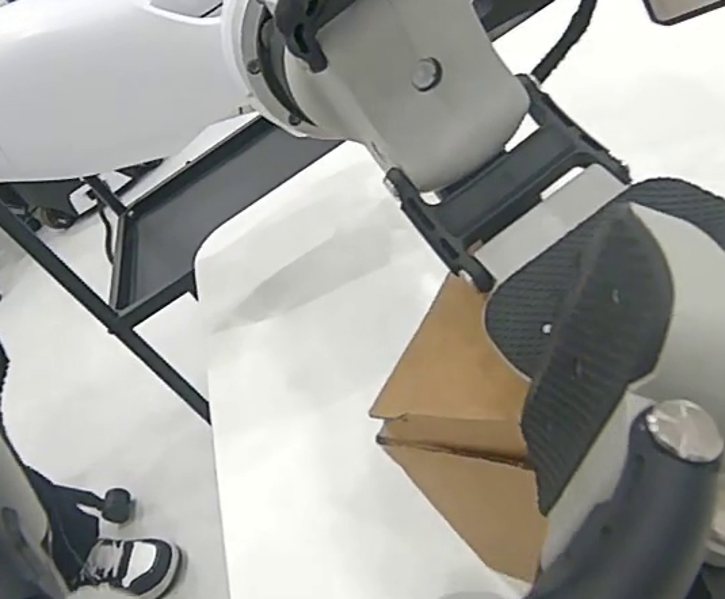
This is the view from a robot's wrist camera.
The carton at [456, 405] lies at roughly 17.4 cm from the camera.
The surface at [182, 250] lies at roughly 83.1 cm from the camera.
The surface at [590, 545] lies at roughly 7.4 cm from the camera.
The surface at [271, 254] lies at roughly 40.5 cm from the camera.
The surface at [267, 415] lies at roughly 32.5 cm from the camera.
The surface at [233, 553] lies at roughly 28.6 cm from the camera.
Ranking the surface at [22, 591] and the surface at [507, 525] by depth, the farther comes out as the surface at [507, 525].
